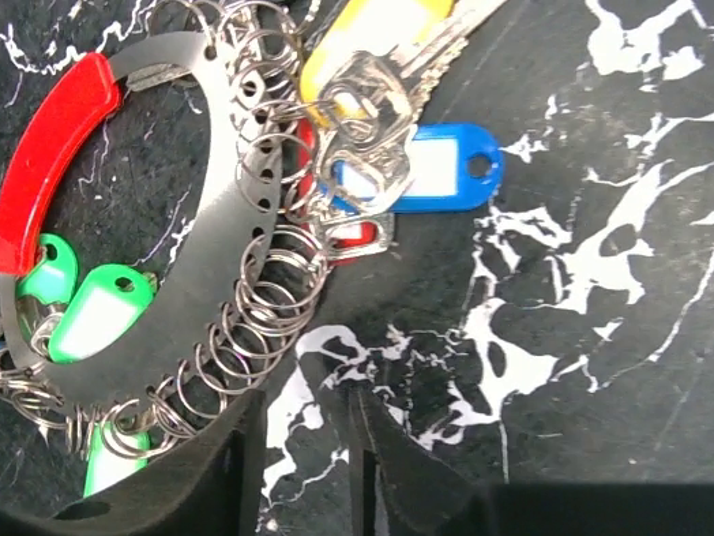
With the blue key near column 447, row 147 held fixed, is a leftward move what the gripper needs to line up with it? Return a boolean.
false
Which direction, right or left, would a robot push the blue key to get it to the red grip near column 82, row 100?
left
